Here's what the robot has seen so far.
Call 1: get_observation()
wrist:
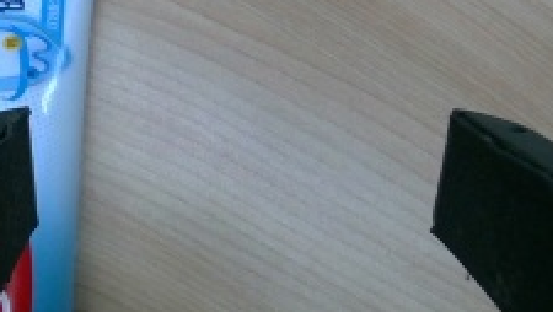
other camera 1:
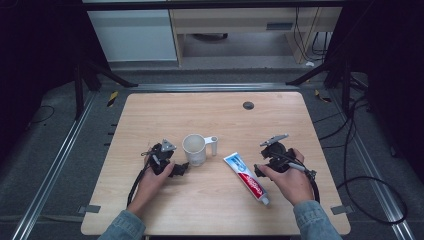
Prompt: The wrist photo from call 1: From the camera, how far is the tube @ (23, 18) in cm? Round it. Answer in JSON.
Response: {"result_cm": 16}

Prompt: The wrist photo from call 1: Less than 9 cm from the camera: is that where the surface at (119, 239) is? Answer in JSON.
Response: {"result": false}

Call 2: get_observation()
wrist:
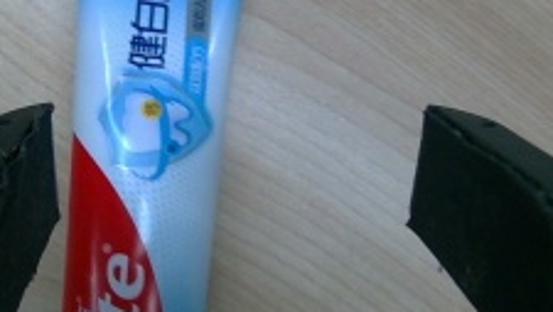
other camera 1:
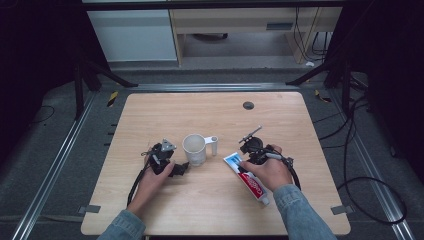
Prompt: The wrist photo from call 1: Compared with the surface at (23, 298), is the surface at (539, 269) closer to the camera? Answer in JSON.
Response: {"result": true}

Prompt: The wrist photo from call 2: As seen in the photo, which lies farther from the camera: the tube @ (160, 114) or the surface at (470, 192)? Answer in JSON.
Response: {"result": "tube @ (160, 114)"}

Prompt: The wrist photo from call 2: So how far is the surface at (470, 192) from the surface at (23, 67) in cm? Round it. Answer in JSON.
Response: {"result_cm": 13}

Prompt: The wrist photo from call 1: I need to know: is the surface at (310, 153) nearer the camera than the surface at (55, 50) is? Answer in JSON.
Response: {"result": false}

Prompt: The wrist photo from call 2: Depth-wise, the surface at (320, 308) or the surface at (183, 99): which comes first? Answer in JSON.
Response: {"result": "surface at (183, 99)"}

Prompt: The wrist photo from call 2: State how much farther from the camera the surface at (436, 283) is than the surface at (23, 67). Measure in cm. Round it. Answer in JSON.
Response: {"result_cm": 3}

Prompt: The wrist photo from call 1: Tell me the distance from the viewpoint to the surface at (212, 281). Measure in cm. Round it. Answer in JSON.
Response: {"result_cm": 18}

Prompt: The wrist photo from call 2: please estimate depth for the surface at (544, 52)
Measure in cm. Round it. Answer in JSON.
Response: {"result_cm": 20}

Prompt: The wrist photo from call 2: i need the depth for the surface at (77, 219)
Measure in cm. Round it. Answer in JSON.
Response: {"result_cm": 14}

